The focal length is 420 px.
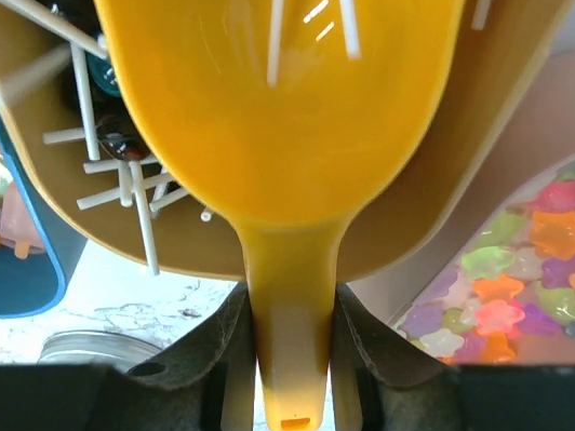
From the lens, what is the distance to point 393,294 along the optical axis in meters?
0.145

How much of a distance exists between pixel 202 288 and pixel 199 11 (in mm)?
155

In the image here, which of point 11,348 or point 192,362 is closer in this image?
point 192,362

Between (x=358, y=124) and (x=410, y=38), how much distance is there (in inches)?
0.72

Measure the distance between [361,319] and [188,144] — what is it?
57mm

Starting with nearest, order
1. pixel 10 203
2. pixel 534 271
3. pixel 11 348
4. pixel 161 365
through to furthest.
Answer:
pixel 161 365 → pixel 10 203 → pixel 534 271 → pixel 11 348

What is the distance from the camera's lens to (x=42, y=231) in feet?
0.373

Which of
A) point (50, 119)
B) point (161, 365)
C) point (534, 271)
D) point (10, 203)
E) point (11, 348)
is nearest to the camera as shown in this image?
point (161, 365)

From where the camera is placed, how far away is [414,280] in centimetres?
13.2

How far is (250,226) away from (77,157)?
0.054m

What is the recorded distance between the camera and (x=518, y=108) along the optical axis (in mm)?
107

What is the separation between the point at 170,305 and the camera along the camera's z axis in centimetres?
22.5

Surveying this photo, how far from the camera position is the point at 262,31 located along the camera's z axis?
81 mm

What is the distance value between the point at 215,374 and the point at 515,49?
7.7 cm

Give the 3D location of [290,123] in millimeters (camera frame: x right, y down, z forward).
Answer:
(1, -19, 88)

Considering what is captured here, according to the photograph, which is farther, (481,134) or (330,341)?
(330,341)

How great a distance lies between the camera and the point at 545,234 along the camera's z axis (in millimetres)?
148

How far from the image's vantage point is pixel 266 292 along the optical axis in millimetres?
104

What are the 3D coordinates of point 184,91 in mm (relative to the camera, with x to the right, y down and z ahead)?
(-20, -24, 82)

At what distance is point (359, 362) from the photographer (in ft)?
0.247

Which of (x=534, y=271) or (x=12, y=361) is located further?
(x=12, y=361)

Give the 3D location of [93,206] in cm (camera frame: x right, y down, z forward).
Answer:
(-5.3, -0.2, 11.6)

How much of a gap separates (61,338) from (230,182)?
221mm
